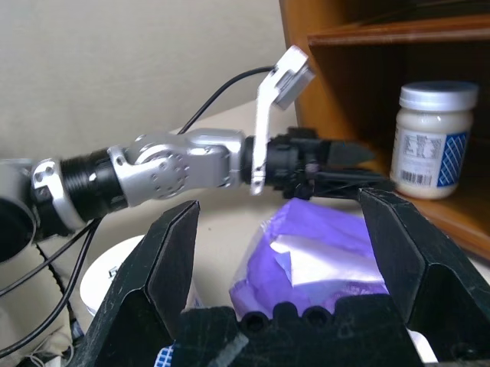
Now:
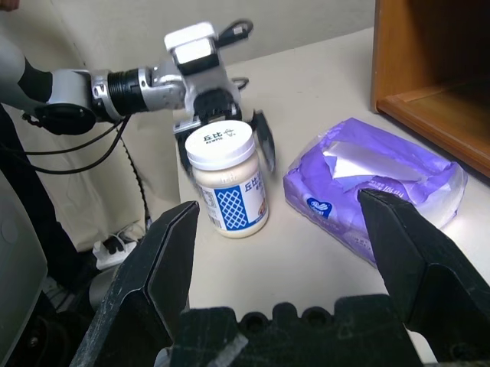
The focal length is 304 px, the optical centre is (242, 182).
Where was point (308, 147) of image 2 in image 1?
[253, 244]
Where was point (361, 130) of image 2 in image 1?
[310, 212]
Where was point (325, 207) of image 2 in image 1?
hidden
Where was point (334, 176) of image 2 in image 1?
[294, 282]
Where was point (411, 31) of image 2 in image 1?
[329, 95]
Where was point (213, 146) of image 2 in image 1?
hidden
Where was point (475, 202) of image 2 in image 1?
hidden
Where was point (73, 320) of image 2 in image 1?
out of view
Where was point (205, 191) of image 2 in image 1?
hidden
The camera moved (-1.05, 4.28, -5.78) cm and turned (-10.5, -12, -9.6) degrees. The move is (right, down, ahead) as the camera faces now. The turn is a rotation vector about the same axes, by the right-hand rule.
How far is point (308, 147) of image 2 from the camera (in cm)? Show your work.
Match in image 1: (253, 244)
Lens distortion: small
With the camera's turn undone = (253, 244) rotated by (10.5, 12, 9.6) degrees = (311, 195)
Shift in y = 195 - 147 = 48 px
Pixels from centre = 195 - 182 = 13 px
Depth = (focal length · move down - pixels from centre · move ahead) / shift = (304 · 4.28 - 13 · (-5.78)) / 48 = (1301.12 - (-75.14)) / 48 = 1376.26 / 48 = 28.7 cm
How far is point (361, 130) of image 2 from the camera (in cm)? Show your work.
Match in image 1: (310, 212)
Lens distortion: small
With the camera's turn undone = (310, 212) rotated by (10.5, 12, 9.6) degrees = (379, 174)
Shift in y = 174 - 130 = 44 px
Pixels from centre = 174 - 182 = -8 px
Depth = (focal length · move down - pixels from centre · move ahead) / shift = (304 · 4.28 - (-8) · (-5.78)) / 44 = (1301.12 - 46.24) / 44 = 1254.88 / 44 = 28.5 cm
